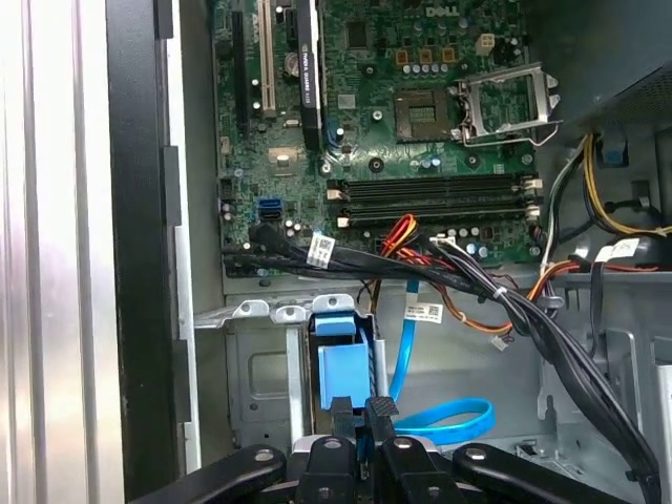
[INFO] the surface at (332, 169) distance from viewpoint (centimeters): 32.0
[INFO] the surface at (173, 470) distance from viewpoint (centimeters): 15.5
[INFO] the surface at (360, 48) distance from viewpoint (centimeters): 32.5
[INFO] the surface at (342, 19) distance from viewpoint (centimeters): 32.7
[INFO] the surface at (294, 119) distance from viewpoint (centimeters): 32.1
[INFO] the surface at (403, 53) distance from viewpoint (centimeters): 32.0
